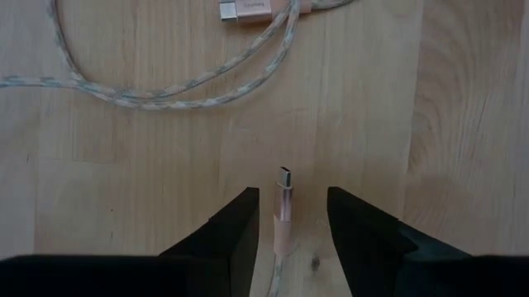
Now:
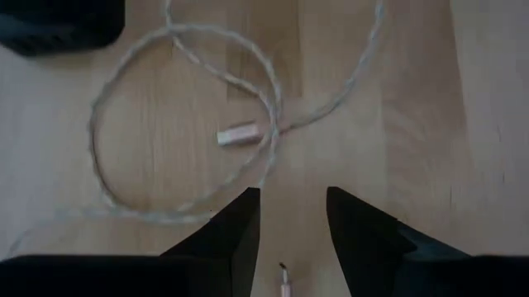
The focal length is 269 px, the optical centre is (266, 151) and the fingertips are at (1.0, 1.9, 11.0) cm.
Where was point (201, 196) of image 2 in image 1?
[195, 78]
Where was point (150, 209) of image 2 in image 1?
[130, 88]
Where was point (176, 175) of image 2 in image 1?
[164, 52]
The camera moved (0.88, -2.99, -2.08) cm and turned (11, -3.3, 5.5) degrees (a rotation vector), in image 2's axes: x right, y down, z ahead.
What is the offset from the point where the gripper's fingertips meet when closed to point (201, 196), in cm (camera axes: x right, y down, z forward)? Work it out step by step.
Same point in image 1: (195, 78)
Lens distortion: small
Without the rotation = (195, 78) rotated by (-11, 3.3, -5.5) degrees = (209, 138)
Parallax in y = 138 - 196 = -58 px
Pixels from centre = 138 - 151 = -13 px
Depth = (focal length × move down - pixels from centre × move ahead) / parallax = (269 × (-2.99) - (-13) × (-2.08)) / (-58) = (-804.31 - 27.04) / (-58) = -831.35 / (-58) = 14.3 cm
Right of the camera = (x - centre x) × depth / focal length = (201 - 266) × 14.3 / 269 = -3.5 cm
Down from the camera = (y - centre y) × depth / focal length = (196 - 151) × 14.3 / 269 = 2.4 cm
Offset = (right, down, depth) - fingertips = (-3.5, 2.4, 14.3) - (1.0, 1.9, 11.0) = (-4.5, 0.5, 3.3) cm
Would closing now pinch that exact spot? no
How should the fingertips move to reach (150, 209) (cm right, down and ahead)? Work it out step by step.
Same point in image 1: (130, 88)
Lens distortion: small
Without the rotation = (130, 88) rotated by (-11, 3.3, -5.5) degrees = (149, 153)
Parallax in y = 153 - 209 = -56 px
Pixels from centre = 153 - 151 = 2 px
Depth = (focal length × move down - pixels from centre × move ahead) / parallax = (269 × (-2.99) - 2 × (-2.08)) / (-56) = (-804.31 - (-4.16)) / (-56) = -800.15 / (-56) = 14.3 cm
Right of the camera = (x - centre x) × depth / focal length = (150 - 266) × 14.3 / 269 = -6.2 cm
Down from the camera = (y - centre y) × depth / focal length = (209 - 151) × 14.3 / 269 = 3.1 cm
Offset = (right, down, depth) - fingertips = (-6.2, 3.1, 14.3) - (1.0, 1.9, 11.0) = (-7.2, 1.2, 3.3) cm
Would closing now pinch that exact spot? no
